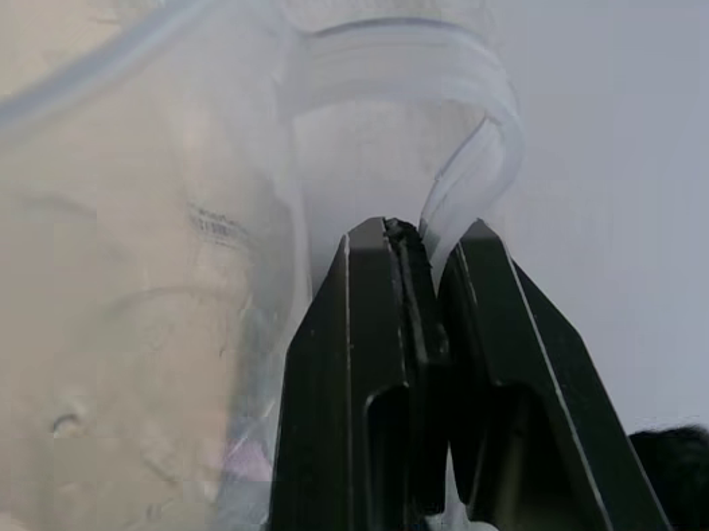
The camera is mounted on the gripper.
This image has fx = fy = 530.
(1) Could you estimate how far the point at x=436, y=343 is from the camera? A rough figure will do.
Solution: ~6 centimetres
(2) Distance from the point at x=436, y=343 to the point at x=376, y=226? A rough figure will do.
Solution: ~2 centimetres
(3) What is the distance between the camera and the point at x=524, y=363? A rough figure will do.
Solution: ~6 centimetres
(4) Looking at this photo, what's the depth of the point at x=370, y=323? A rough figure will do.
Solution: ~6 centimetres
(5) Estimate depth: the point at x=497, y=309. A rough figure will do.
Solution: ~6 centimetres
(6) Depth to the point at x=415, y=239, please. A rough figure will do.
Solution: ~7 centimetres
